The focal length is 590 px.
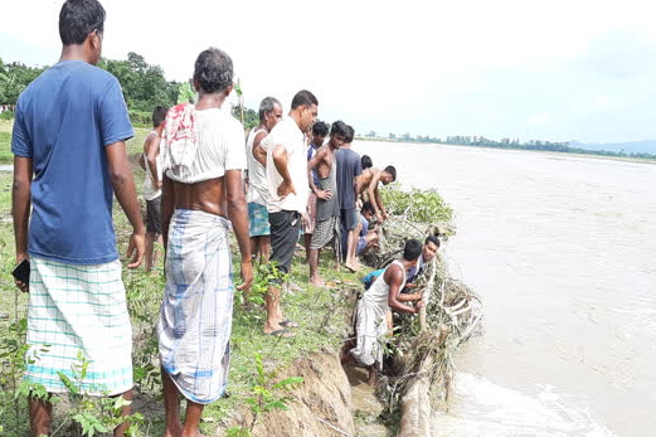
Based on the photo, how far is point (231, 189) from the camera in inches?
111

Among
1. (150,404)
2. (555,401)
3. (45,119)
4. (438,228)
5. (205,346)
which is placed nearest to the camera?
(45,119)

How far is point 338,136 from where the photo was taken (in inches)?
291

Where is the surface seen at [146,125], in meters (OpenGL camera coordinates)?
(-10.94, 5.61, -35.79)

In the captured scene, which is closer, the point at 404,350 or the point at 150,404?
the point at 150,404

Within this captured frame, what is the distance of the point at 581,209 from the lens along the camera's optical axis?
994 inches

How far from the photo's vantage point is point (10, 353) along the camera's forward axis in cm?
285

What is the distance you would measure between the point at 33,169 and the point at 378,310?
4.01 m

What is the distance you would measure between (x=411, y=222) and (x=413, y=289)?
3.28m

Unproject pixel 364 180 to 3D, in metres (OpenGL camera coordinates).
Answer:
(0.54, 0.55, -8.59)

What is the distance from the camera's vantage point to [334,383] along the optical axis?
4788mm

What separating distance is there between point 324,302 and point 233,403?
250cm

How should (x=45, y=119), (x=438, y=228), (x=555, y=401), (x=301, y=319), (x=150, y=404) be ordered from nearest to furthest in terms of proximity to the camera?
(x=45, y=119)
(x=150, y=404)
(x=301, y=319)
(x=555, y=401)
(x=438, y=228)

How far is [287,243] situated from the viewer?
5.03m

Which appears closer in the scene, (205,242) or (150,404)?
(205,242)

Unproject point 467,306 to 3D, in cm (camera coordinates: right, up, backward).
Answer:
(170, -107, -710)

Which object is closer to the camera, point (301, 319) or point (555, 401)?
point (301, 319)

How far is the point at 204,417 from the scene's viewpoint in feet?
10.9

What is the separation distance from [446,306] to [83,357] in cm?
502

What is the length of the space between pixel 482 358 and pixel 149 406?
5.38 m

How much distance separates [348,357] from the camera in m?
5.96

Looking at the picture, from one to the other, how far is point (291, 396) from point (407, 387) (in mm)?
1986

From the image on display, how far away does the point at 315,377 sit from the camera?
453 centimetres
